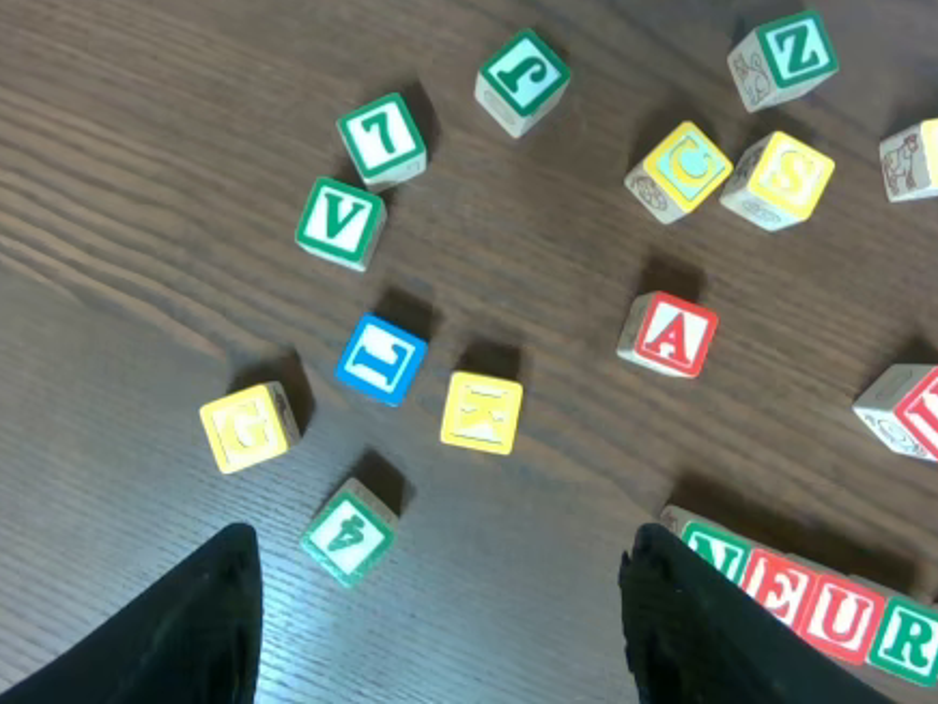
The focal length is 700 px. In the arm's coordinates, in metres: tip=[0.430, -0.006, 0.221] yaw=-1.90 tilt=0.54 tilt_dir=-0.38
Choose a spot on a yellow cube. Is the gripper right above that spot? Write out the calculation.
Yellow cube: at (478, 416)
Where the gripper would land: (419, 429)
Error right in the image ≈ 0.025 m
Error up in the image ≈ 0.008 m
Image right, in the arm's axes = (cos(yaw), sin(yaw)) = (cos(-1.90), sin(-1.90)) = (-0.323, -0.946)
Image up, in the arm's axes = (-sin(yaw), cos(yaw)) = (0.946, -0.323)
Move = error right × image right + error up × image up = 0.025 × (-0.323, -0.946) + 0.008 × (0.946, -0.323) = (-0.001, -0.026) m
New position = tip + move = (0.430, -0.006) + (-0.001, -0.026) = (0.429, -0.032) m
Length of the move = √((-0.001)² + (-0.026)²) = 0.026 m
Lined up (within 0.02 m)? 0.026 ≥ 0.02, so no
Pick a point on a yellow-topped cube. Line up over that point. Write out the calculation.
Yellow-topped cube: at (683, 169)
Where the gripper would land: (419, 429)
Error right in the image ≈ 0.111 m
Error up in the image ≈ 0.113 m
Image right, in the arm's axes = (cos(yaw), sin(yaw)) = (cos(-1.90), sin(-1.90)) = (-0.323, -0.946)
Image up, in the arm's axes = (-sin(yaw), cos(yaw)) = (0.946, -0.323)
Move = error right × image right + error up × image up = 0.111 × (-0.323, -0.946) + 0.113 × (0.946, -0.323) = (0.071, -0.142) m
New position = tip + move = (0.430, -0.006) + (0.071, -0.142) = (0.501, -0.148) m
Length of the move = √(0.071² + (-0.142)²) = 0.159 m
Already lined up (within 0.02 m)? 0.159 ≥ 0.02, so no
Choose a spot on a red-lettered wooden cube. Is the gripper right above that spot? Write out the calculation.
Red-lettered wooden cube: at (670, 328)
Where the gripper would land: (419, 429)
Error right in the image ≈ 0.105 m
Error up in the image ≈ 0.045 m
Image right, in the arm's axes = (cos(yaw), sin(yaw)) = (cos(-1.90), sin(-1.90)) = (-0.323, -0.946)
Image up, in the arm's axes = (-sin(yaw), cos(yaw)) = (0.946, -0.323)
Move = error right × image right + error up × image up = 0.105 × (-0.323, -0.946) + 0.045 × (0.946, -0.323) = (0.009, -0.114) m
New position = tip + move = (0.430, -0.006) + (0.009, -0.114) = (0.439, -0.120) m
Length of the move = √(0.009² + (-0.114)²) = 0.114 m
Lined up (within 0.02 m)? 0.114 ≥ 0.02, so no
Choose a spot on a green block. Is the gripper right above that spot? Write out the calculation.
Green block: at (913, 642)
Where the gripper would land: (419, 429)
Error right in the image ≈ 0.206 m
Error up in the image ≈ -0.085 m
Image right, in the arm's axes = (cos(yaw), sin(yaw)) = (cos(-1.90), sin(-1.90)) = (-0.323, -0.946)
Image up, in the arm's axes = (-sin(yaw), cos(yaw)) = (0.946, -0.323)
Move = error right × image right + error up × image up = 0.206 × (-0.323, -0.946) + (-0.085) × (0.946, -0.323) = (-0.147, -0.167) m
New position = tip + move = (0.430, -0.006) + (-0.147, -0.167) = (0.283, -0.173) m
Length of the move = √((-0.147)² + (-0.167)²) = 0.222 m
Lined up (within 0.02 m)? 0.222 ≥ 0.02, so no
